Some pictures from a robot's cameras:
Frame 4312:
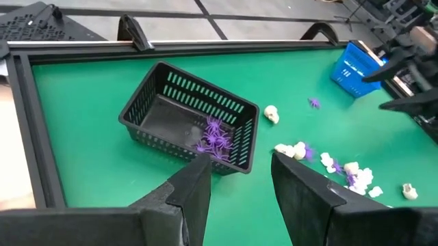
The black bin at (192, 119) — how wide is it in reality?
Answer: It's about 11.0 centimeters across.
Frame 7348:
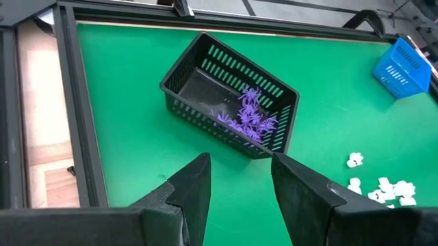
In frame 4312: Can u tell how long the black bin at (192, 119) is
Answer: Somewhere around 16.0 centimeters.
